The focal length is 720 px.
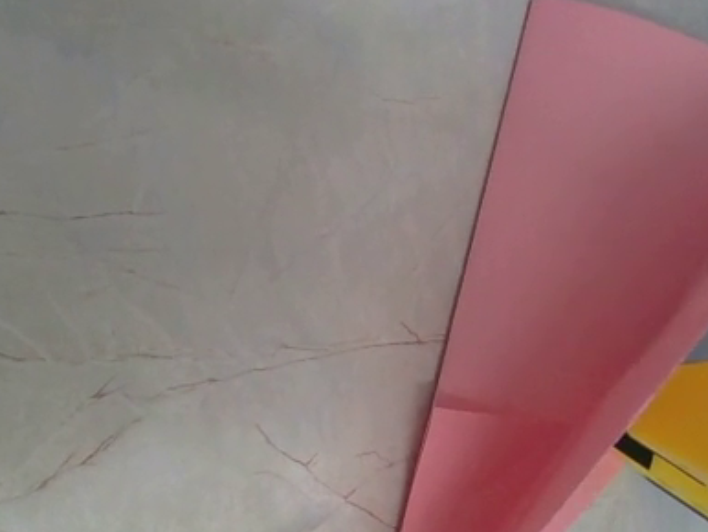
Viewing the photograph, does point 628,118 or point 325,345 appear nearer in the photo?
point 325,345

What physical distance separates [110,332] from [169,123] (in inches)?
1.54

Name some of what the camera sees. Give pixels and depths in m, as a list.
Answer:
- pink paper (604, 296): 0.209 m

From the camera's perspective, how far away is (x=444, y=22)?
0.552 ft

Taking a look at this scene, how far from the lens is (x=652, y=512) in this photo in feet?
0.78

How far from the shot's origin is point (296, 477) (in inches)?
5.93

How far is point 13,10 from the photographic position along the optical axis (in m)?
0.11

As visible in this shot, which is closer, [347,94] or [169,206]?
[169,206]

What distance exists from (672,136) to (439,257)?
3.69 inches

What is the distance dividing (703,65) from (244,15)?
0.15m

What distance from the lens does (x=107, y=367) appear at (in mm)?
124

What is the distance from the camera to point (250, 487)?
14.4 centimetres

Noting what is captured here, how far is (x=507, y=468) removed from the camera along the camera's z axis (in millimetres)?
190

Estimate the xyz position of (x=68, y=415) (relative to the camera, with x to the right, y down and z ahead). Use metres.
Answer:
(-0.050, 0.026, 0.120)

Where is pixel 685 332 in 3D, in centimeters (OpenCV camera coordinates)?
(9.9, 2.1, 22.9)

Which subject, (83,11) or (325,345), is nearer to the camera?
(83,11)

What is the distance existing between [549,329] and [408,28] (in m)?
0.09

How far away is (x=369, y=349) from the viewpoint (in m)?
0.16
